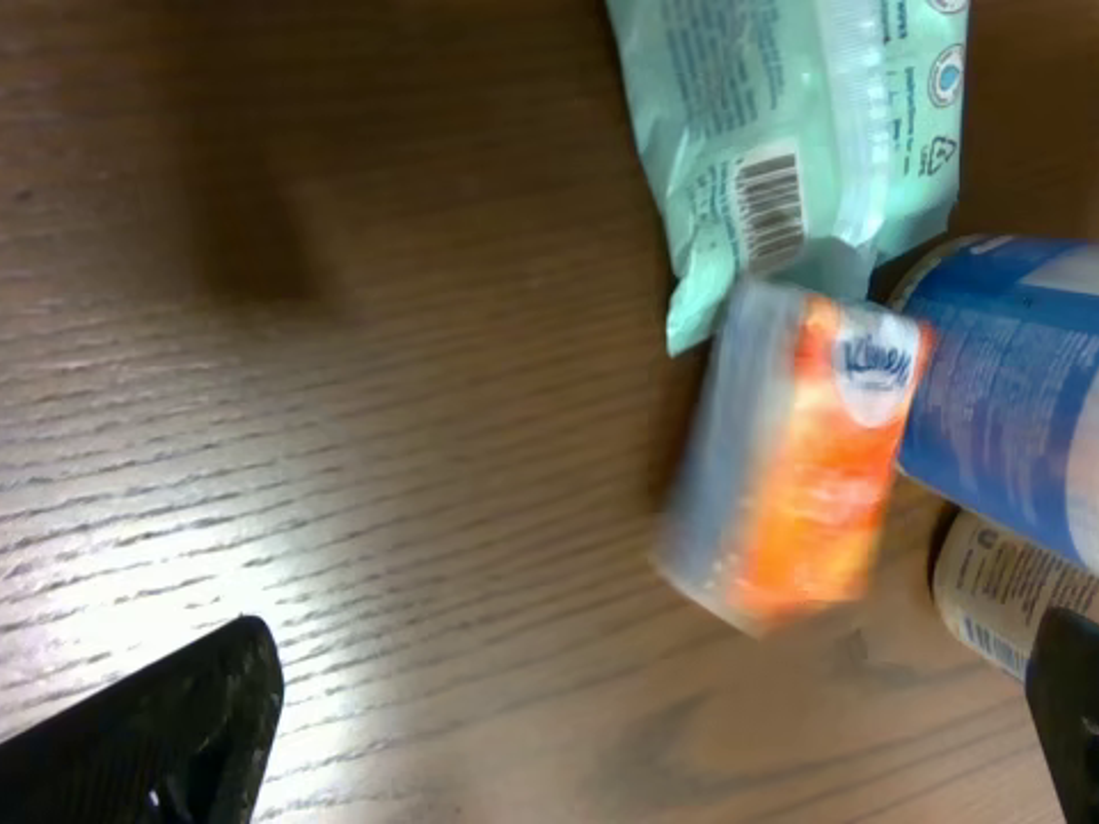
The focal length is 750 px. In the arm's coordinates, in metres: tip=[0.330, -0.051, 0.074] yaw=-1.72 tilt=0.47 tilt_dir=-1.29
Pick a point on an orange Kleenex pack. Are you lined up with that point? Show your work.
Orange Kleenex pack: at (788, 472)
Spot straight below the gripper: (487, 481)
Offset right in the picture ~ 0.059 m
Offset up in the picture ~ 0.005 m
Picture right, in the arm's axes = (cos(yaw), sin(yaw)) = (cos(-1.72), sin(-1.72)) = (-0.149, -0.989)
Picture up, in the arm's axes = (-sin(yaw), cos(yaw)) = (0.989, -0.149)
Move = offset right * picture right + offset up * picture up = 0.059 * (-0.149, -0.989) + 0.005 * (0.989, -0.149) = (-0.004, -0.059) m
New position = tip + move = (0.330, -0.051) + (-0.004, -0.059) = (0.326, -0.110) m
Length of the move = sqrt((-0.004)**2 + (-0.059)**2) = 0.059 m
Lined up (within 0.02 m)? 0.059 >= 0.02, so no
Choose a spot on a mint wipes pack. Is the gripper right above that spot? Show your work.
Mint wipes pack: at (793, 92)
Spot straight below the gripper: (487, 481)
Offset right in the picture ~ 0.059 m
Offset up in the picture ~ 0.084 m
Picture right, in the arm's axes = (cos(yaw), sin(yaw)) = (cos(-1.72), sin(-1.72)) = (-0.149, -0.989)
Picture up, in the arm's axes = (-sin(yaw), cos(yaw)) = (0.989, -0.149)
Move = offset right * picture right + offset up * picture up = 0.059 * (-0.149, -0.989) + 0.084 * (0.989, -0.149) = (0.074, -0.071) m
New position = tip + move = (0.330, -0.051) + (0.074, -0.071) = (0.404, -0.122) m
Length of the move = sqrt(0.074**2 + (-0.071)**2) = 0.103 m
Lined up (within 0.02 m)? 0.103 >= 0.02, so no
